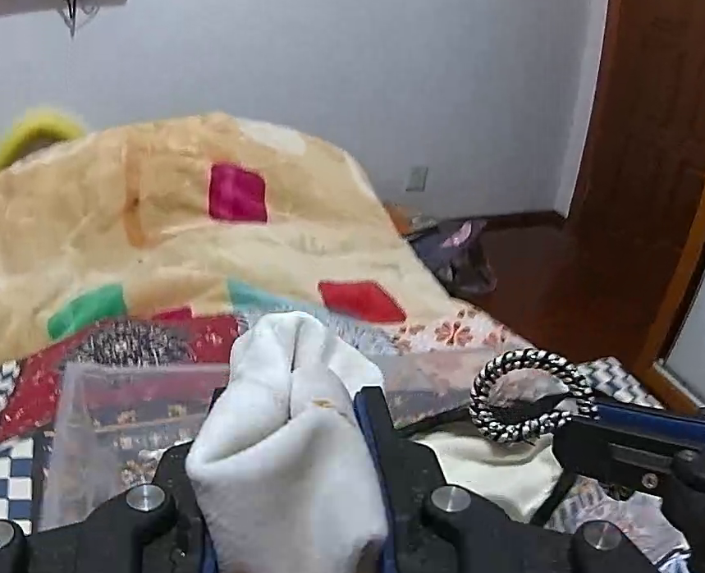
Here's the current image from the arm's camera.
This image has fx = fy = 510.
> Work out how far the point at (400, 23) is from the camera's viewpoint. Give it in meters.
About 1.522 meters.
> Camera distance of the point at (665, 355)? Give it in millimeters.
About 1245 millimeters.
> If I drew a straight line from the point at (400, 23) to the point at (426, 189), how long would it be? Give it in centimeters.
roughly 65.0 centimeters
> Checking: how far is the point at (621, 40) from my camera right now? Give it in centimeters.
Roughly 174.6 centimeters.
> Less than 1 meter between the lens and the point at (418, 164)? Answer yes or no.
No.
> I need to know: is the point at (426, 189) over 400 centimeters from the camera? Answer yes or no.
No.
